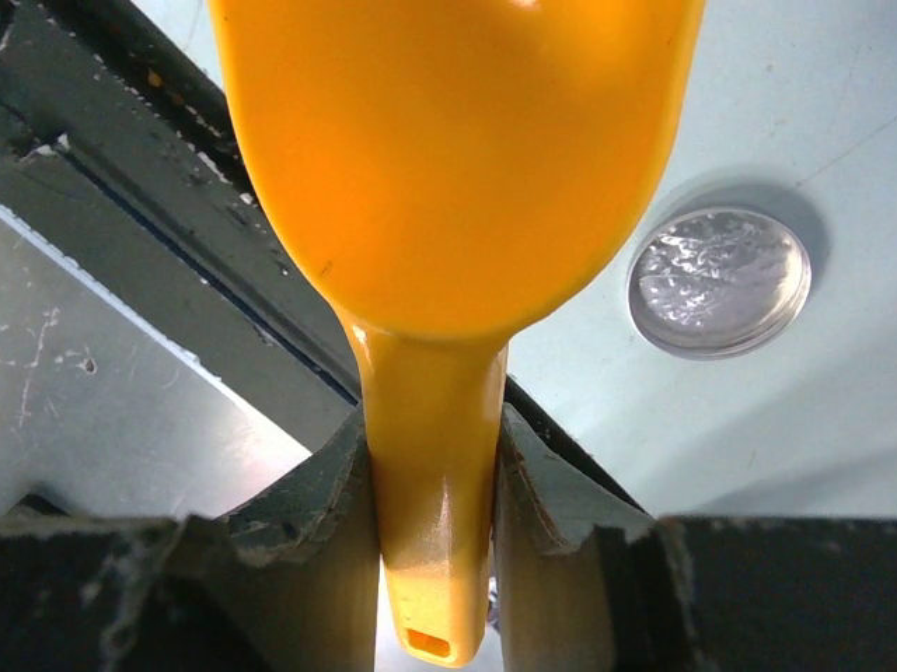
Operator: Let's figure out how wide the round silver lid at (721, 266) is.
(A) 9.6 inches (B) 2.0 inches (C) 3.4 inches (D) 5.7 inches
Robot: C
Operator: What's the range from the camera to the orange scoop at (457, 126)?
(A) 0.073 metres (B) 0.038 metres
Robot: A
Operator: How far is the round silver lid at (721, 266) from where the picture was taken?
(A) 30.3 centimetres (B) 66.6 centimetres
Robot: A
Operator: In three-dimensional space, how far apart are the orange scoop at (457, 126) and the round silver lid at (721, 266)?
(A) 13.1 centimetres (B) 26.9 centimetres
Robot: B
